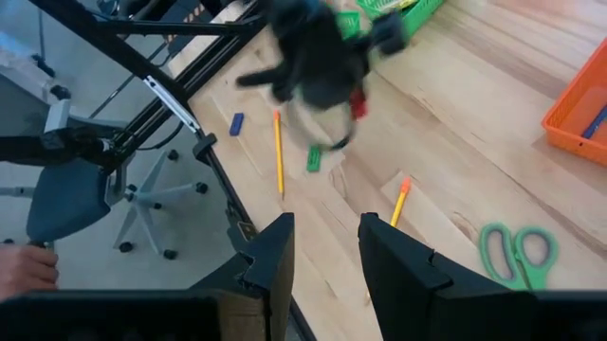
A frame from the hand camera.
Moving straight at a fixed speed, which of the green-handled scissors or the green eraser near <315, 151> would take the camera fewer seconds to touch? the green-handled scissors
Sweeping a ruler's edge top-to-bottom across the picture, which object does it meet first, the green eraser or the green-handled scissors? the green eraser
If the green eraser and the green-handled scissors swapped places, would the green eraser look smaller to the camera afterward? no
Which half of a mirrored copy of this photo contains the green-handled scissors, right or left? left
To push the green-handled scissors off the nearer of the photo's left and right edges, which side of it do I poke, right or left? left
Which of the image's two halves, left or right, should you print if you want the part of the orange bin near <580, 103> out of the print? left
